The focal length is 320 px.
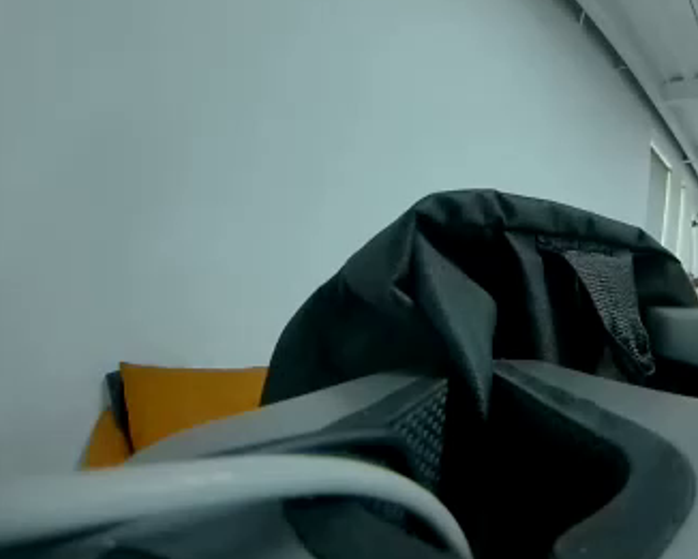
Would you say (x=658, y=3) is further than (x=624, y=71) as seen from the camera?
No

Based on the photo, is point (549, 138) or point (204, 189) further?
point (549, 138)

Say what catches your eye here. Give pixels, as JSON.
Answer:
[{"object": "backpack", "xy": [487, 266]}]

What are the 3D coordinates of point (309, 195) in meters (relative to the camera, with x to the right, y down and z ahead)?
(-0.123, -0.239, 0.963)

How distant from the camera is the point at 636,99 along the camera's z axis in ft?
5.563

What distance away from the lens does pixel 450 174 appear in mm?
1132

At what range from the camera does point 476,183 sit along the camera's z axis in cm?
118.8

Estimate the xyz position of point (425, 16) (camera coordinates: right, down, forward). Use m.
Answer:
(0.213, -0.964, 0.928)

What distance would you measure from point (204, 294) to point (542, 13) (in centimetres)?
197.4

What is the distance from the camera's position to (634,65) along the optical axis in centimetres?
136.8

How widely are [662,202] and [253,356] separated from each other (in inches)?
176.90

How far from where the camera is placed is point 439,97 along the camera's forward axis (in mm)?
1040

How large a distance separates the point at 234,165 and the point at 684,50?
300.0cm

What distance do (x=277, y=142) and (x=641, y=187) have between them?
9.544ft

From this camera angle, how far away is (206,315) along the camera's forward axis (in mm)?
919

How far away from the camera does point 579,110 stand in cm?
138.3

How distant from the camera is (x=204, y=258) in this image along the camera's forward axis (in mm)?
893

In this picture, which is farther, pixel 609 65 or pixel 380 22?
pixel 609 65
